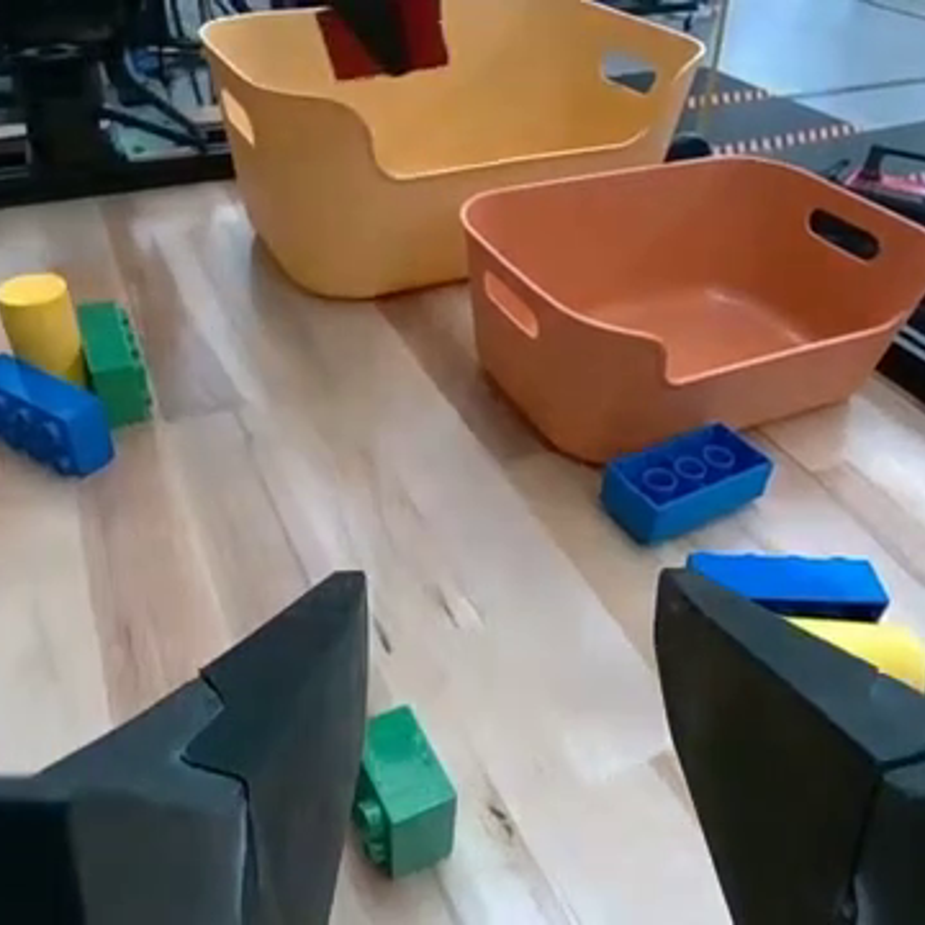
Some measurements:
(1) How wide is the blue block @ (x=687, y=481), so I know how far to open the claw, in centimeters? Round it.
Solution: 4 centimeters
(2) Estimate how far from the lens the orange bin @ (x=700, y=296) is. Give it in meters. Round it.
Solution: 0.49 meters
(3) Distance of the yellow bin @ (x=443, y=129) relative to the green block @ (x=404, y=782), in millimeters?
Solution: 507 millimeters
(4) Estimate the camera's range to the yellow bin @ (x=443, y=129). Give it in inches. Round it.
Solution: 24 inches
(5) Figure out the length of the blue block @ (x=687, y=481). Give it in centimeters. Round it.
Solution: 7 centimeters
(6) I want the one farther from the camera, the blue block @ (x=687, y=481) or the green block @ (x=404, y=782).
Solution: The blue block
